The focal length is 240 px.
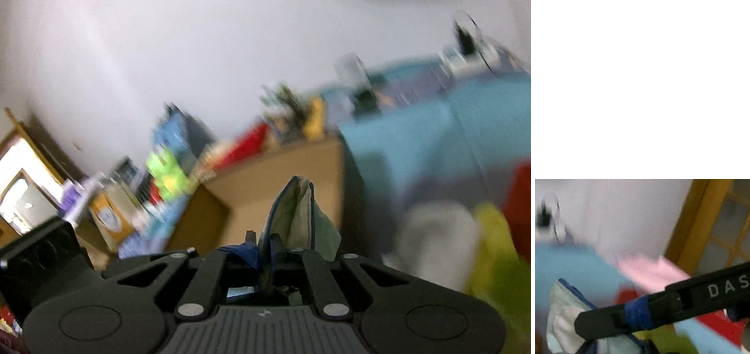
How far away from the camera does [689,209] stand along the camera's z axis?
62.92 inches

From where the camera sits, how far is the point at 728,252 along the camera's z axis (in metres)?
1.580

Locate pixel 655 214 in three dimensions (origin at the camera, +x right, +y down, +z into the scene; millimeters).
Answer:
(77, -299, 1343)

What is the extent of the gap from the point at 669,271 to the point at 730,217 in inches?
32.46

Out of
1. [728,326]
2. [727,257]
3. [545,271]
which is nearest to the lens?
[545,271]

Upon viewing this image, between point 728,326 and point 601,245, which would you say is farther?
point 601,245

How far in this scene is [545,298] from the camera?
1.445 feet

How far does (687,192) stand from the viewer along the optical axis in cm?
150.4

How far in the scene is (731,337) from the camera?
25.40 inches

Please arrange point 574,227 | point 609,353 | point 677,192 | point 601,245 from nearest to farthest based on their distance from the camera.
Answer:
point 609,353 → point 574,227 → point 601,245 → point 677,192

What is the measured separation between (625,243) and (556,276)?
74.7 centimetres

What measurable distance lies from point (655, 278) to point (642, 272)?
0.065m

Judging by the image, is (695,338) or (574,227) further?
(574,227)

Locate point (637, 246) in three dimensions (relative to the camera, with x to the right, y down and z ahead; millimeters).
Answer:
(-30, -115, 1357)

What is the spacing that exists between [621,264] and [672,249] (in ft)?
2.549

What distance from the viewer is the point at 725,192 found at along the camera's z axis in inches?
60.20

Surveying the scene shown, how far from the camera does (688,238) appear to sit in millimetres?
1724

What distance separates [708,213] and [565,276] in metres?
1.314

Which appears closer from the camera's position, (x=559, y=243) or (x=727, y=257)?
(x=559, y=243)

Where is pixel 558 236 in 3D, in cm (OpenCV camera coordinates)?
(-27.0, -10.1, 73.3)

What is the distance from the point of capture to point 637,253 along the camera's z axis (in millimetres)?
1399

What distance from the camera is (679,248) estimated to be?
1.731m

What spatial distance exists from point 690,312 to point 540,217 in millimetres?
680
